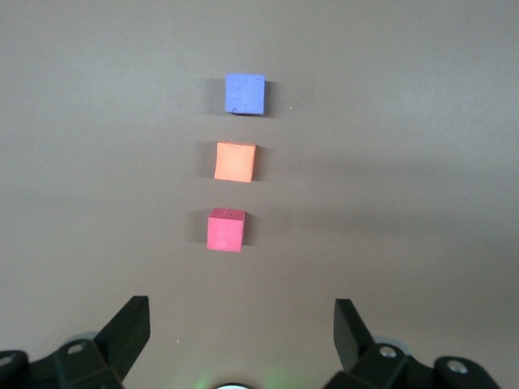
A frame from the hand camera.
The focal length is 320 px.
the red-pink block seen at (225, 223) physical width: 6 centimeters
depth reading for the red-pink block seen at (225, 223): 54 centimeters
the purple-blue block seen at (244, 88) observed depth: 49 centimeters
viewer distance to the orange block seen at (235, 157): 51 centimeters
the orange block seen at (235, 157) breadth: 6 centimeters
